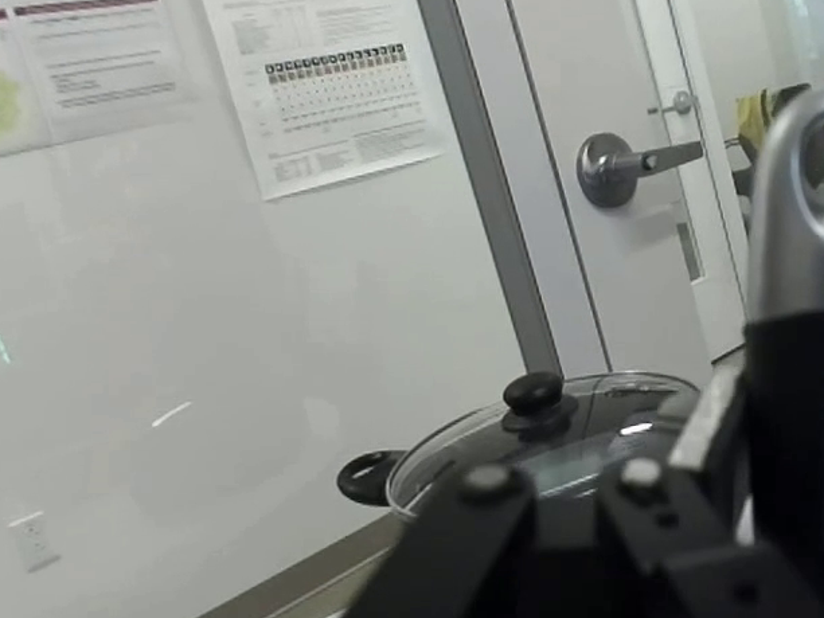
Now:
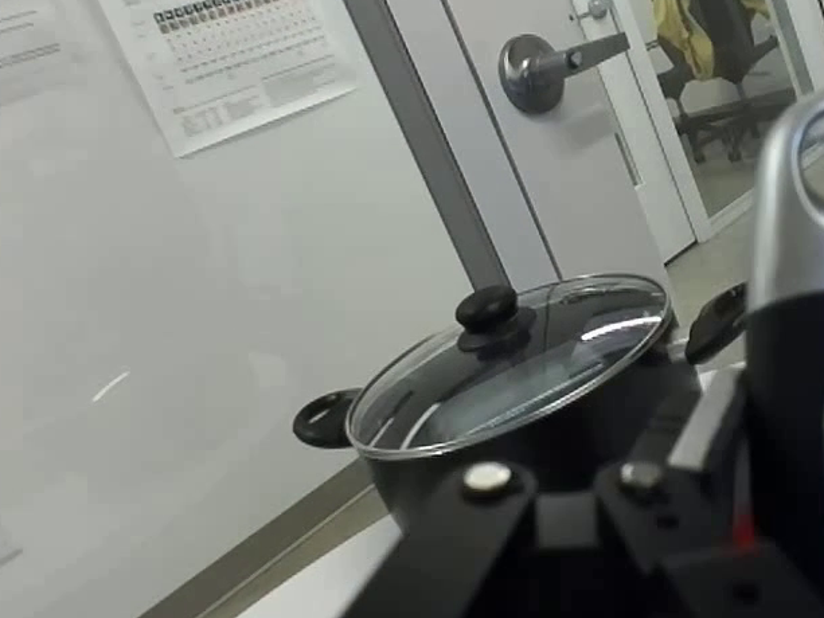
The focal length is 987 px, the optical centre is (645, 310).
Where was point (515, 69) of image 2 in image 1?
[592, 164]
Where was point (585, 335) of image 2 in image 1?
[624, 429]
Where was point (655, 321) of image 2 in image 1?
hidden
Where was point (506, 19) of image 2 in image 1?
[590, 116]
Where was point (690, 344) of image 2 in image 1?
hidden
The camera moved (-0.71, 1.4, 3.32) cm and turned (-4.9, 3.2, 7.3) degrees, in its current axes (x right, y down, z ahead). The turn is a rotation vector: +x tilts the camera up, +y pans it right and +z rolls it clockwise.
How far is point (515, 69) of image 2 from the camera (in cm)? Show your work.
Match in image 1: (592, 164)
Lens distortion: small
Corrected for the turn = (592, 164) rotated by (4.9, -3.2, -7.3) degrees = (511, 87)
Parallax in y = 87 - 69 = 18 px
Pixels from centre = 87 - 310 = -223 px
Depth = (focal length × move down - pixels from centre × move ahead) / parallax = (987 × 1.4 - (-223) × 3.32) / 18 = (1381.8 - (-740.36)) / 18 = 2122.16 / 18 = 117.9 cm
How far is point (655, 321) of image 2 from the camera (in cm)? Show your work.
Match in image 1: hidden, so can't triangulate
Estimated depth ≈ 72.2 cm
